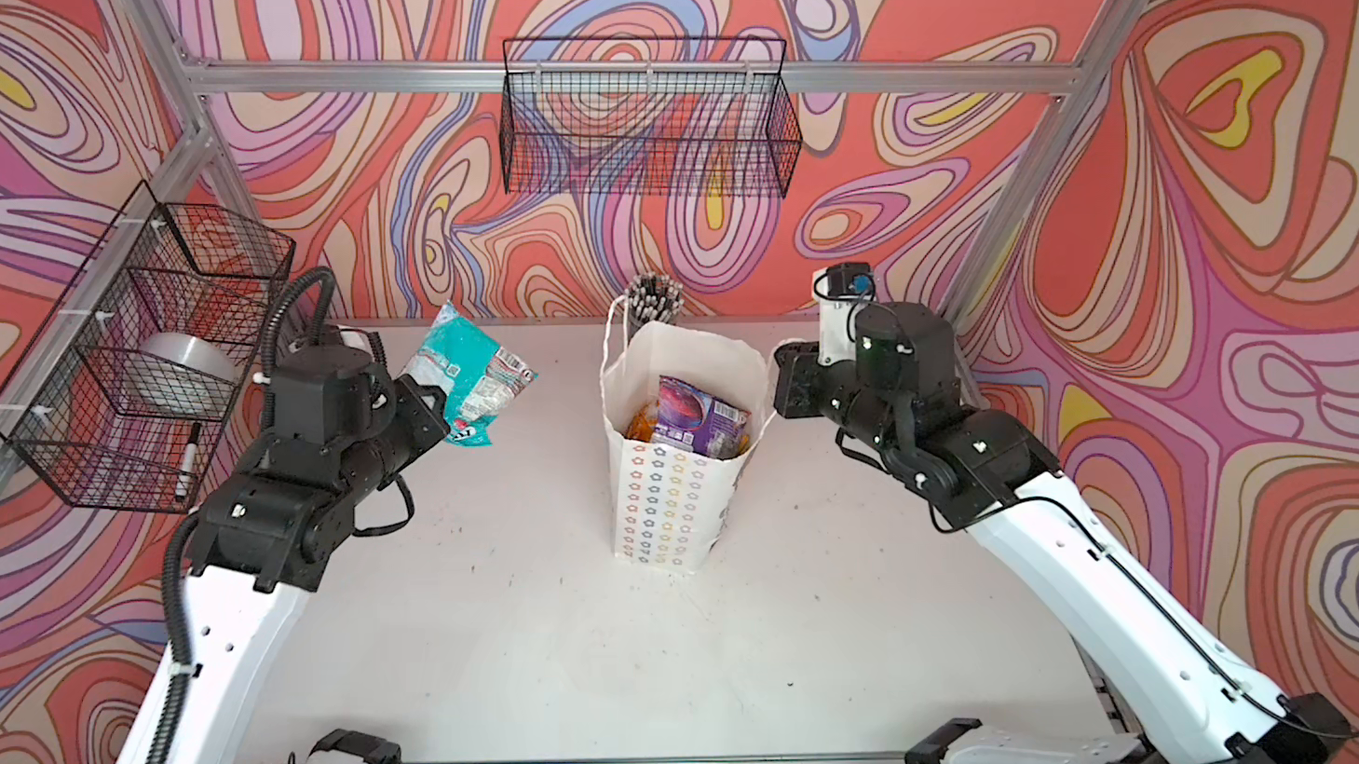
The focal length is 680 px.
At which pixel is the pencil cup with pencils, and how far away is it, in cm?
(653, 297), 101.2 cm
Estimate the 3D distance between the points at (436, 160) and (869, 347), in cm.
75.1
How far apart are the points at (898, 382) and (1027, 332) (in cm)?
70.6
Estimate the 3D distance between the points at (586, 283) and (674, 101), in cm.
35.6
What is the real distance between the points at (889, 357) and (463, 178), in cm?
75.9
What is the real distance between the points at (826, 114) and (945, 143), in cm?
19.6
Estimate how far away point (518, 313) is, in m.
1.268
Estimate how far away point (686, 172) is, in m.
1.064
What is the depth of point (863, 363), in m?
0.543
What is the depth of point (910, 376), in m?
0.514
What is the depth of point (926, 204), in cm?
111.4
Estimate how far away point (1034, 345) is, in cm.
105.2
